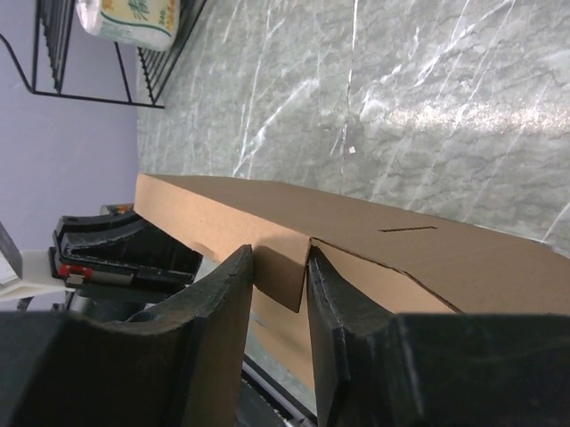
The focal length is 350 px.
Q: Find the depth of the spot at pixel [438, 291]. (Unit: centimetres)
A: Close to 10.2 cm.
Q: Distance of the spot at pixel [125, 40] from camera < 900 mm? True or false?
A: true
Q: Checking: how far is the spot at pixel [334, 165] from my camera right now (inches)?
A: Estimated at 11.4 in.
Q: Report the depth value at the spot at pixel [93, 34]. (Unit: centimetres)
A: Maybe 42.1 cm.
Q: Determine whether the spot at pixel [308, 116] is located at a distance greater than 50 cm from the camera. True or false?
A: false
